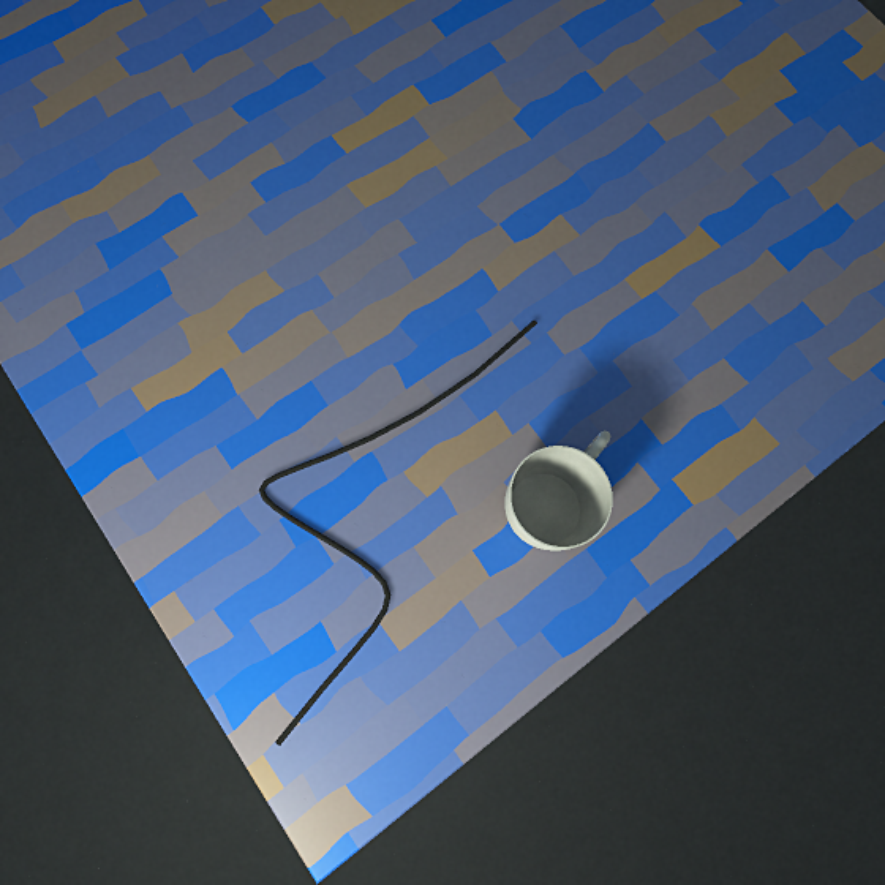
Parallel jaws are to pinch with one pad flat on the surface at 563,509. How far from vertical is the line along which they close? 0°
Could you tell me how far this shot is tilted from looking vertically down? 14°
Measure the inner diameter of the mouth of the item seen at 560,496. 8.4 centimeters
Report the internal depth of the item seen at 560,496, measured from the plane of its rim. 7.8 centimeters
